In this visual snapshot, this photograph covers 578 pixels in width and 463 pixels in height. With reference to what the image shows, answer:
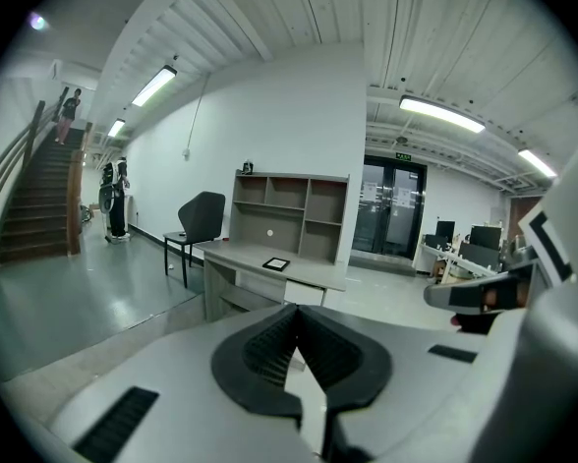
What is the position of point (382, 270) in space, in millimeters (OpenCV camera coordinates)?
(2172, 918, 3027)

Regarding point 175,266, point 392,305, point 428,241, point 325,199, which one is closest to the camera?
point 325,199

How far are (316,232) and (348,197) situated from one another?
350 millimetres

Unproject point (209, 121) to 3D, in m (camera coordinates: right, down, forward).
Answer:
(-0.927, -1.278, 1.380)

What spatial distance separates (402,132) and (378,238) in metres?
2.401

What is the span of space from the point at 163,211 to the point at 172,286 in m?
1.322

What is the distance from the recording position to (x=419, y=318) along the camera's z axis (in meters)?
1.378

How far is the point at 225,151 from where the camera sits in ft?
4.328

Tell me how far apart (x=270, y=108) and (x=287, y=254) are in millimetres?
1294

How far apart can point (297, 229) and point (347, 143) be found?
75.7 cm

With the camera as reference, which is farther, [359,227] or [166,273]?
[359,227]

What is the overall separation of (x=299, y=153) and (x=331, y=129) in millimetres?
316

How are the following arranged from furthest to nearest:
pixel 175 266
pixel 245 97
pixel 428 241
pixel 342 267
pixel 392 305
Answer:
pixel 428 241
pixel 392 305
pixel 175 266
pixel 245 97
pixel 342 267

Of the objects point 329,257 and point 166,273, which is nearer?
point 329,257

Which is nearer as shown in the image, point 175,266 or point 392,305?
point 175,266

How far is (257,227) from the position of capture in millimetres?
1261

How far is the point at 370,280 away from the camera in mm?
2497

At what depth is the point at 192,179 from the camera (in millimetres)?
1522

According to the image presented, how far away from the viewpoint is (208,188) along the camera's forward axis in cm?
142.9

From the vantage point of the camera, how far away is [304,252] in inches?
44.64

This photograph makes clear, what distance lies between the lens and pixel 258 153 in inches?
47.10

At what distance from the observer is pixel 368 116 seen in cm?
203.7

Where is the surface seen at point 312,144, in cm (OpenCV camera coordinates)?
(17.3, -67.3, 103.3)
